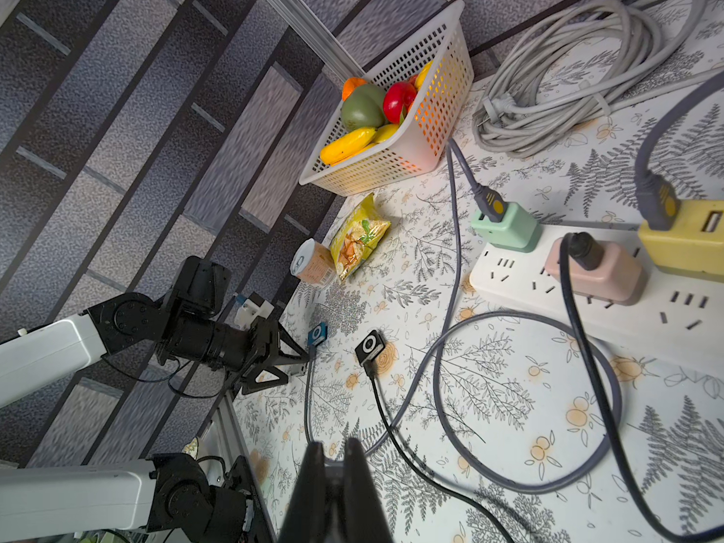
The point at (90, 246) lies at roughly 55.7cm from the camera.
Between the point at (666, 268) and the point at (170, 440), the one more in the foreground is the point at (666, 268).
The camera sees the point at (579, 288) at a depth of 25.1cm.
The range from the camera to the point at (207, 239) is 66.7cm.
